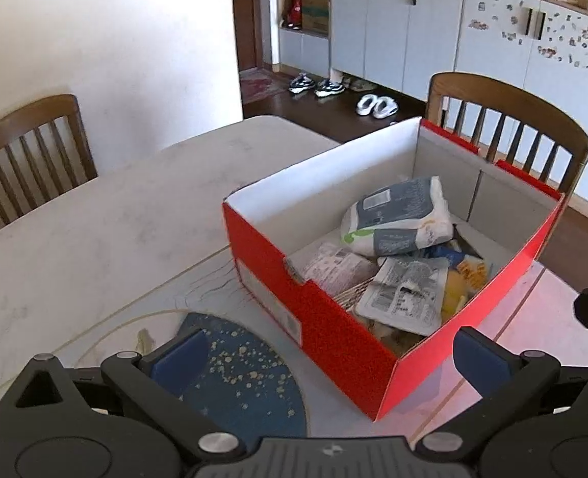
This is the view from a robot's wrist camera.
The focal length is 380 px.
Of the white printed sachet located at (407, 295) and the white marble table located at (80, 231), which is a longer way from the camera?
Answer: It's the white marble table.
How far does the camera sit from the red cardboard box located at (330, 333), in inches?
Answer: Approximately 10.6 in.
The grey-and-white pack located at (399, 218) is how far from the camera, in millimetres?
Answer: About 382 mm.
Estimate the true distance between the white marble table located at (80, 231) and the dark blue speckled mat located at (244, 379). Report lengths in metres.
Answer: About 0.330 m, straight-line.
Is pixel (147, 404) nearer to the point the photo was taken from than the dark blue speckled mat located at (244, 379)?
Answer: yes
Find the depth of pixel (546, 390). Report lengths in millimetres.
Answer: Estimated at 72 mm.
